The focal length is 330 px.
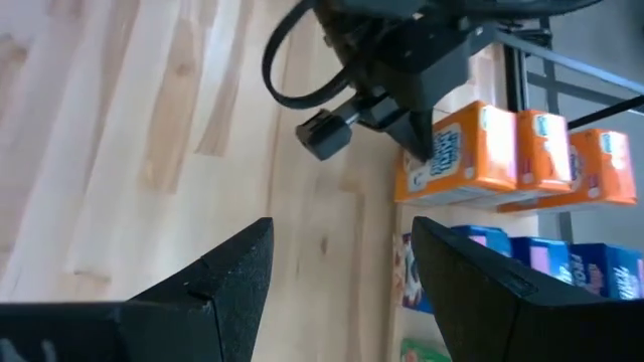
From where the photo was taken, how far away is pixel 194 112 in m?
0.381

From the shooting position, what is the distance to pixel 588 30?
6.037ft

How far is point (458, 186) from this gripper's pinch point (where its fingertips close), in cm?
20.5

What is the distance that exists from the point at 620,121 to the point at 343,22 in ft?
7.166

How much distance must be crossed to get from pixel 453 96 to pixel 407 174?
0.196 meters

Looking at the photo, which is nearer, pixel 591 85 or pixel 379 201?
pixel 379 201

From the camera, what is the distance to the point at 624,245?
1.567 meters

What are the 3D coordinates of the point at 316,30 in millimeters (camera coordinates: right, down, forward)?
(-6, -204, 449)

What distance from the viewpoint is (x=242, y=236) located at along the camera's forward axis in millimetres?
88

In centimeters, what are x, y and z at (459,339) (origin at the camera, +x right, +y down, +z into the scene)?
(3.4, 3.9, 7.9)

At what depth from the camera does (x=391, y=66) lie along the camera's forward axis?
0.691 feet

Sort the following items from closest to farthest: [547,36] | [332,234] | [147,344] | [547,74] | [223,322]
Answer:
[147,344] < [223,322] < [332,234] < [547,36] < [547,74]

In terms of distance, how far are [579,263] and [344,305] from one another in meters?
0.233

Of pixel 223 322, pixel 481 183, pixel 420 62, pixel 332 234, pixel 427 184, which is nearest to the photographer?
pixel 223 322

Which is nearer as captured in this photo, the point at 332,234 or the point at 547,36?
the point at 332,234

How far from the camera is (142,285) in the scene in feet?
1.078

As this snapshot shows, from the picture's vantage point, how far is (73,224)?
325mm

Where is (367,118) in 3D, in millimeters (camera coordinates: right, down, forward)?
(39, -51, 273)

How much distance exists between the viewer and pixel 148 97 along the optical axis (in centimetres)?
37.2

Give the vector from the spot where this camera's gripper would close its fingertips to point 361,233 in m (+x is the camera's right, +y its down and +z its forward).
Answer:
(0.039, 0.048, 0.291)

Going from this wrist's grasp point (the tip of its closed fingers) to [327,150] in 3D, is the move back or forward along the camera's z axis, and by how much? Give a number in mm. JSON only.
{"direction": "forward", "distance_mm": 147}

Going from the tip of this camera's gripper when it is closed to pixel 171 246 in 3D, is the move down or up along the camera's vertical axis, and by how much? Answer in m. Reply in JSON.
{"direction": "down", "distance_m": 0.053}

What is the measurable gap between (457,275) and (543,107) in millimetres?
1937

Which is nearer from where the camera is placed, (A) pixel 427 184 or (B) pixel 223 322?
(B) pixel 223 322

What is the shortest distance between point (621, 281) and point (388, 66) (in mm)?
269

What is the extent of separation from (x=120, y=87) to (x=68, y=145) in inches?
3.21

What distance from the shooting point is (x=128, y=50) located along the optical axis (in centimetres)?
37.8
